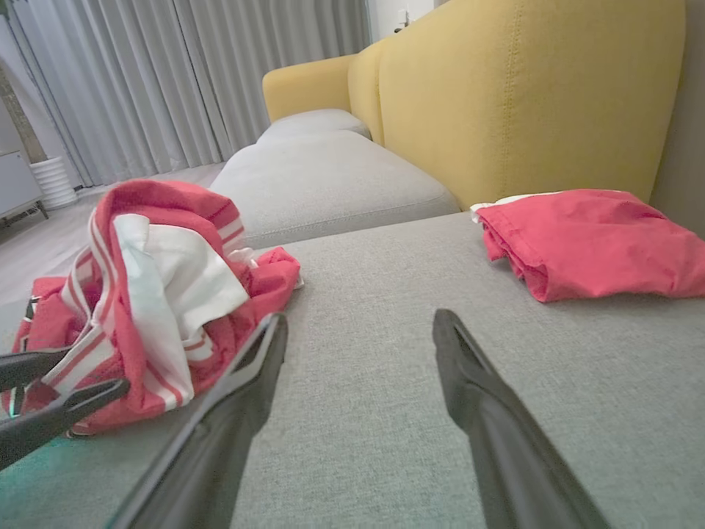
- camera-nearest of point [26, 370] and point [24, 42]: point [26, 370]
- point [397, 308] camera range (m): 0.289
- measured distance point [508, 31] to point [308, 501] (m): 0.636
- point [107, 170] range from camera (m): 3.588
- point [508, 31] depth (from camera) (m): 0.539
- distance from point [24, 42] to point [26, 370] (m): 4.390
